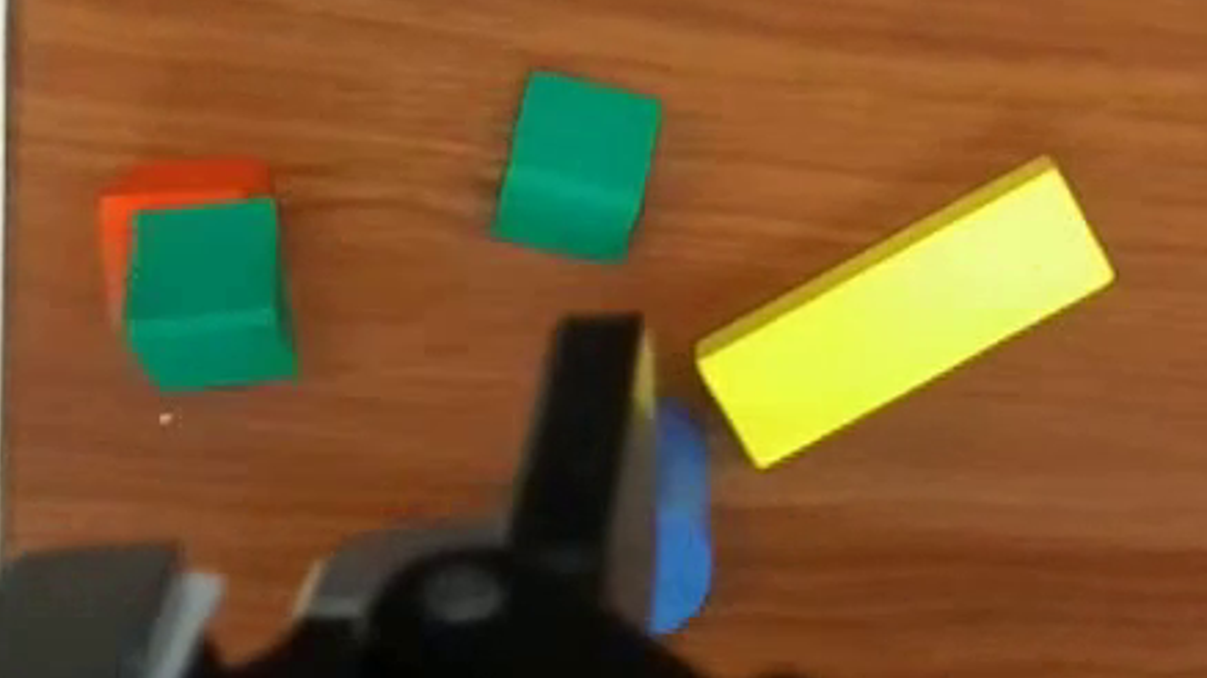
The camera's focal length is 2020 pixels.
Q1. Should a rope on the long yellow block at (872, 329) be pulled rightwards to centre it in the frame?
A1. no

Q2. Which side border of the image, right or left, has more space between it and the long yellow block at (872, 329)?
A2. left

